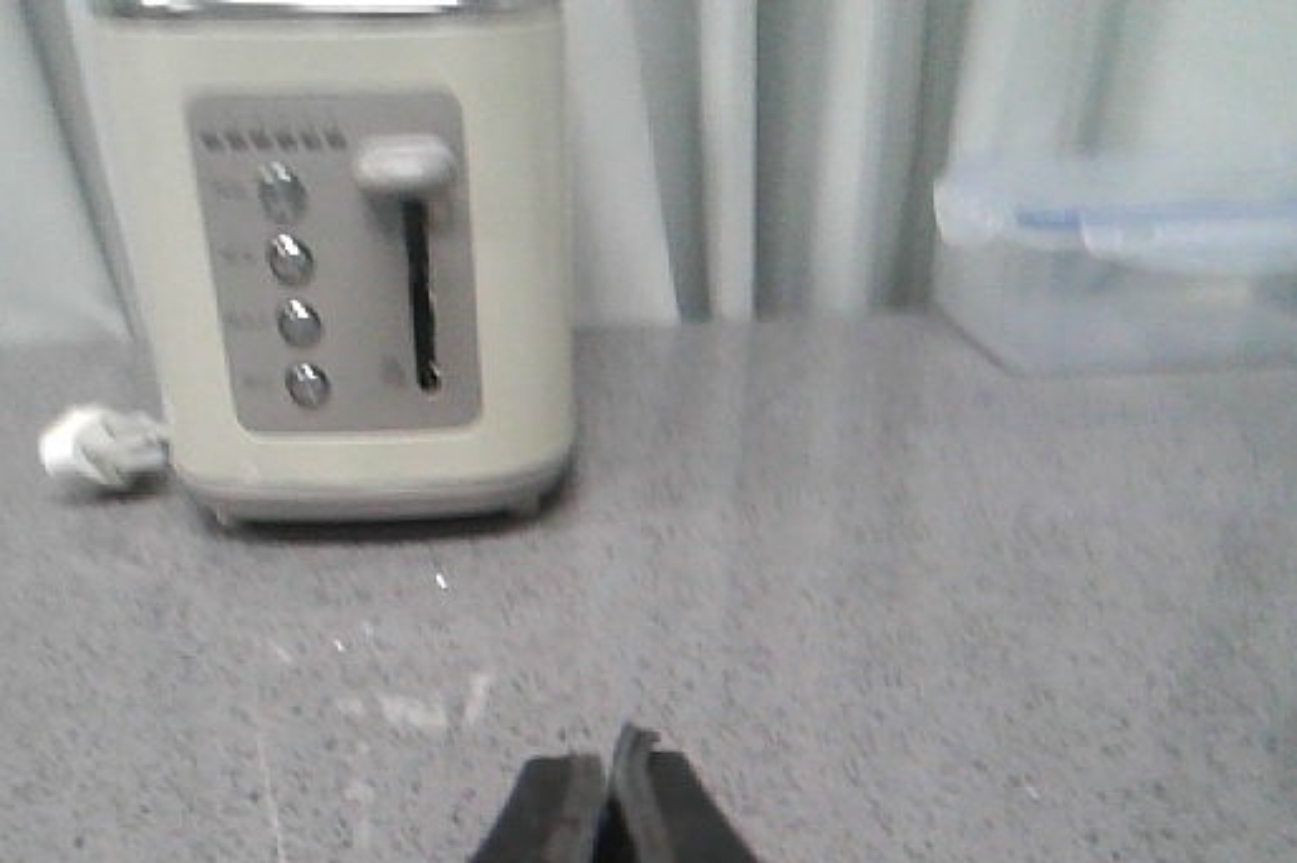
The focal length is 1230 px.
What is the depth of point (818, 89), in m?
0.652
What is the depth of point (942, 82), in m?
0.667
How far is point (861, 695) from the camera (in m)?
0.364
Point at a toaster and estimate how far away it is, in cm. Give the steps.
Pixel: (339, 170)
Edge pixels: (131, 262), (567, 249)
Apparent size = √((567 - 131)² + (262 - 249)²) = 436 px
True size ≈ 14.4 cm
Distance from the camera = focal length · true size / apparent size = 1230 · 14.4 / 436 = 40.6 cm
